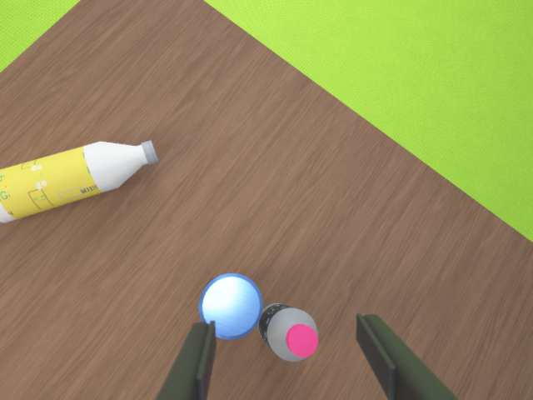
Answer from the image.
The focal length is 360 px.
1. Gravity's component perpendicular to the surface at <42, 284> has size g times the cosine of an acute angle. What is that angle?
0 degrees.
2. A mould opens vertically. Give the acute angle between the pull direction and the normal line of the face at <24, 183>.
8 degrees.
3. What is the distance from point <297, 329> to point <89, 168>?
0.304 metres.
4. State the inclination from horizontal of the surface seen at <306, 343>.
0 degrees.
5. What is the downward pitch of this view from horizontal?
75 degrees.
